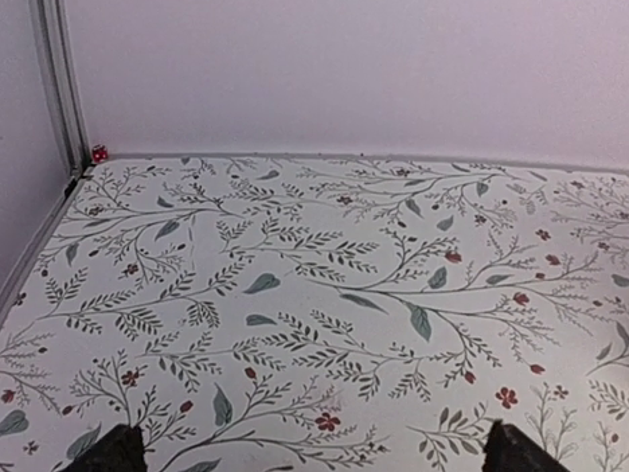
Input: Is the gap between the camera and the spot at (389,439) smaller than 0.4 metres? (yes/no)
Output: yes
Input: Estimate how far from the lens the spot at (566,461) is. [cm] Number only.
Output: 25.0
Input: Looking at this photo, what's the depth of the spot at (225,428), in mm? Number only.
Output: 272
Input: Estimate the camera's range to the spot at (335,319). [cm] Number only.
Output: 34.9
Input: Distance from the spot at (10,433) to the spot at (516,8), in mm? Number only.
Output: 634
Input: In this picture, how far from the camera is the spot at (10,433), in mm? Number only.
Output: 245
